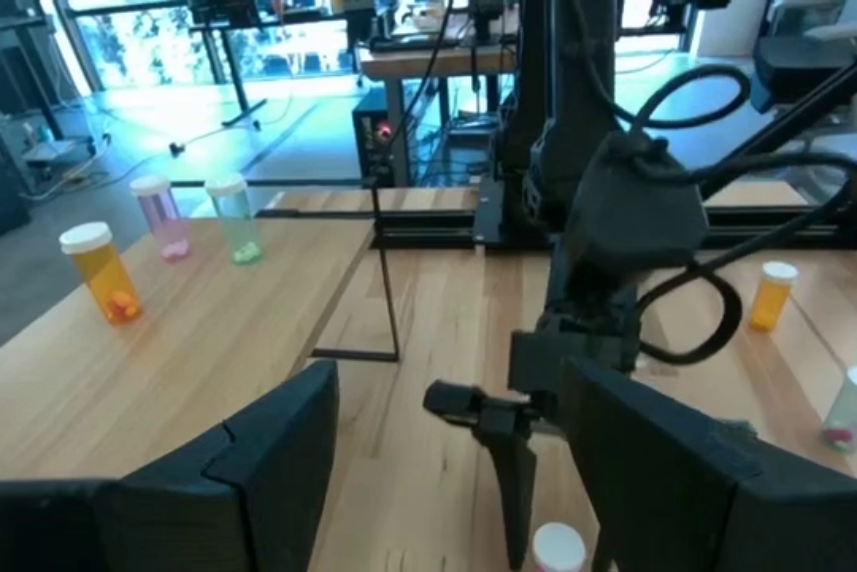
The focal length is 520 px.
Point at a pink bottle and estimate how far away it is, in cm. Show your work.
Pixel: (149, 188)
Opposite edges: (146, 176), (182, 256)
Apparent size = sqrt((182 - 146)**2 + (256 - 176)**2) = 88 px
Physical size ~ 6.6 cm
Distance = focal length * physical size / apparent size = 520 * 6.6 / 88 = 39.0 cm
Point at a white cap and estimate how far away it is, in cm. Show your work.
Pixel: (559, 548)
Opposite edges: (534, 547), (584, 547)
Apparent size = 584 - 534 = 50 px
Physical size ~ 2.6 cm
Distance = focal length * physical size / apparent size = 520 * 2.6 / 50 = 27.0 cm
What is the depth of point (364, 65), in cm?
186.3
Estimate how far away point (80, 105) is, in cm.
438.3
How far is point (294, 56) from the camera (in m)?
4.40
